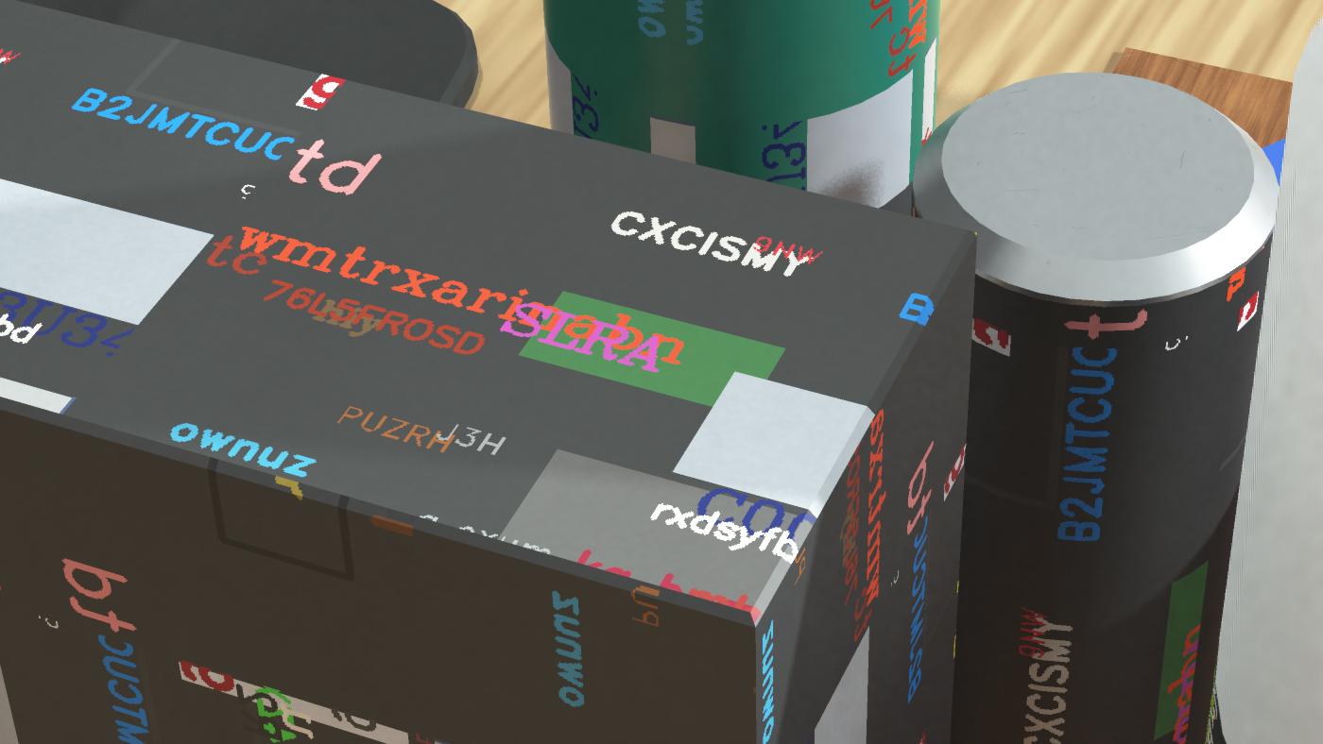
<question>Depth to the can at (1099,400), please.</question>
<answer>45.1 cm.</answer>
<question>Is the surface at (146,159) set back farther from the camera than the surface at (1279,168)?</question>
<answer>No.</answer>
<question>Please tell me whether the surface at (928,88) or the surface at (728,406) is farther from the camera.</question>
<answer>The surface at (928,88).</answer>
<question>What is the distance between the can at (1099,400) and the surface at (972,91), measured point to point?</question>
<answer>25.7 cm.</answer>
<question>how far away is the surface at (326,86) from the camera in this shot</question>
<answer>32.5 cm.</answer>
